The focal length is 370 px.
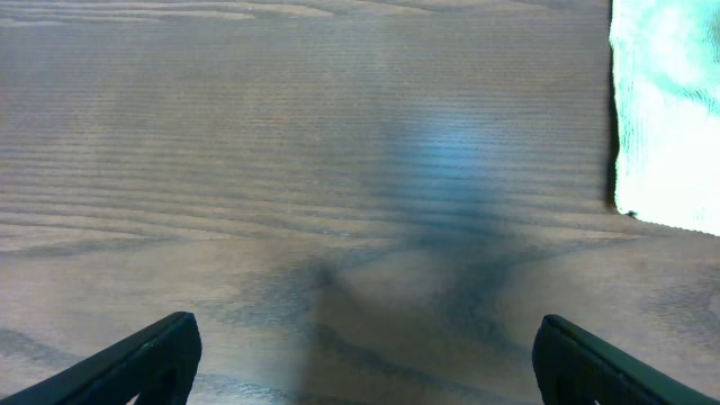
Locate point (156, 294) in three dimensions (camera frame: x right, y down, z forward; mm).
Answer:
(-108, 48, 191)

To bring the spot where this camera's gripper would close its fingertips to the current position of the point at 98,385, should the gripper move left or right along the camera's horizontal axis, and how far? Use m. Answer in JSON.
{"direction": "left", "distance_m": 0.045}

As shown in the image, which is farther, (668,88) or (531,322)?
(668,88)

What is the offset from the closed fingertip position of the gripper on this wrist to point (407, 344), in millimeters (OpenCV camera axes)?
(22, 34, 79)

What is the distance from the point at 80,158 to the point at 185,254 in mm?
106

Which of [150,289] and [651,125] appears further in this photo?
[651,125]

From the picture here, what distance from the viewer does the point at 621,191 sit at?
201 mm

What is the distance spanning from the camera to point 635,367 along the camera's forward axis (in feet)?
0.212

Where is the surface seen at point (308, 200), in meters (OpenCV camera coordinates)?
(-0.031, -0.001, 0.210)

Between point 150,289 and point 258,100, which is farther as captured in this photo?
point 258,100

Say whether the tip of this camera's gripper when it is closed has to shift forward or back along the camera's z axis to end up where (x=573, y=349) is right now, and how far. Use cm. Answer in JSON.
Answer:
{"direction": "back", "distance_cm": 1.9}

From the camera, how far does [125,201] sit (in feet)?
0.709

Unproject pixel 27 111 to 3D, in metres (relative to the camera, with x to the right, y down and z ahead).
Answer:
(-0.232, -0.063, 0.251)

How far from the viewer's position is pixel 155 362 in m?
0.079

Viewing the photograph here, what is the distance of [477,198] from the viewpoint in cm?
20.5

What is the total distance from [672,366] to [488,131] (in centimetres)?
14.7

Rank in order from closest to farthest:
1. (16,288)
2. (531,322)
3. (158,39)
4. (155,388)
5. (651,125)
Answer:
1. (155,388)
2. (531,322)
3. (16,288)
4. (651,125)
5. (158,39)

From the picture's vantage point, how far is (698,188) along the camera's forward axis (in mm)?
200

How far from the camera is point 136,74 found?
26.1 cm

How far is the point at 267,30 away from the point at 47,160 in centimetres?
17.1

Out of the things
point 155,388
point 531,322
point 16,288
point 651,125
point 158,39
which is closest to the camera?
point 155,388

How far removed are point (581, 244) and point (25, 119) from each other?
0.359 metres

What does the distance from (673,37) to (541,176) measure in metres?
0.154

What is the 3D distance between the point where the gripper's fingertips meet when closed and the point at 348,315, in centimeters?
8.9

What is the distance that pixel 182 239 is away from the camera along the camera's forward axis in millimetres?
204

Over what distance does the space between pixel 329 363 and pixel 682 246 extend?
0.624ft

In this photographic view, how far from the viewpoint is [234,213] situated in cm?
20.9
